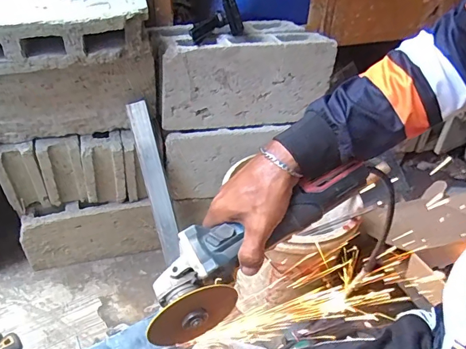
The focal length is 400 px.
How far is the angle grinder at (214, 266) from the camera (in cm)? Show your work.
Opposite edges: (162, 346), (353, 163)
Actual span ≈ 29.4 cm
Span in pixels = √((353 - 162)² + (346 - 163)²) = 265 px
Depth = focal length · actual span / span in pixels = 400 · 29.4 / 265 = 44.4 cm
